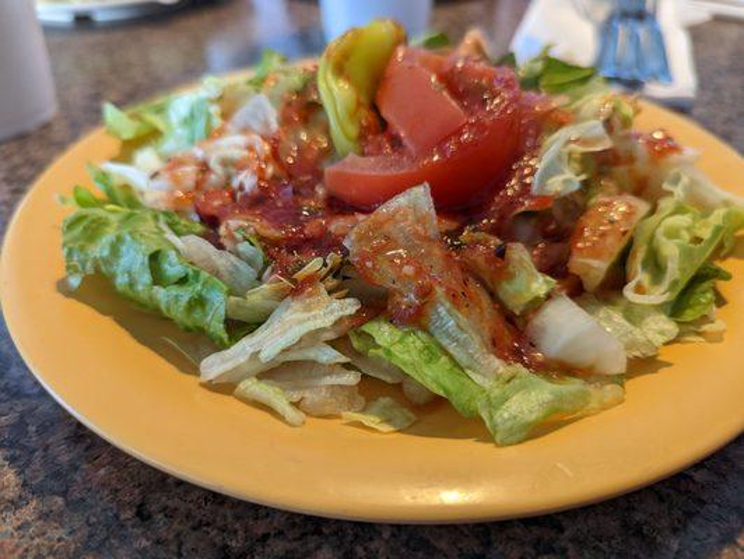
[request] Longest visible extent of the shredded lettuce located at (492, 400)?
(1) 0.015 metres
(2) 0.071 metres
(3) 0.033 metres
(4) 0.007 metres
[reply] 2
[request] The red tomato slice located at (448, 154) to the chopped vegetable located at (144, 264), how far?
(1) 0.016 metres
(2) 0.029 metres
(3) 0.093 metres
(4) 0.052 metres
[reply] 3
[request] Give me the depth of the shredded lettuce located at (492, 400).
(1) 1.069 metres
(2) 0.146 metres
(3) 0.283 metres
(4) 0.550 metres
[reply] 3
